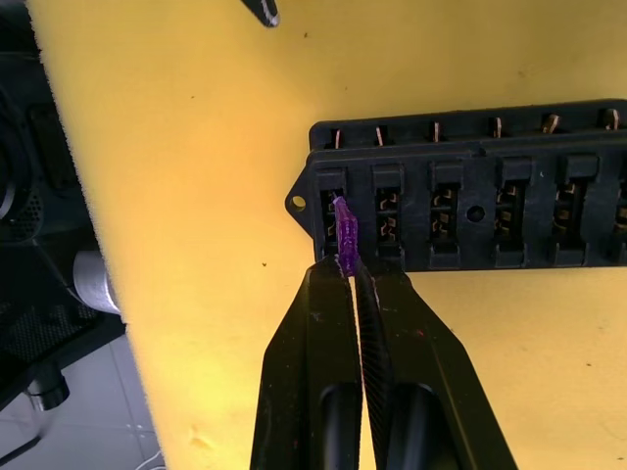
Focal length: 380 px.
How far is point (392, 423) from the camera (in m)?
0.06
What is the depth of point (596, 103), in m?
0.10
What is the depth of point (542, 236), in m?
0.10
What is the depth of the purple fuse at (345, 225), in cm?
10.2
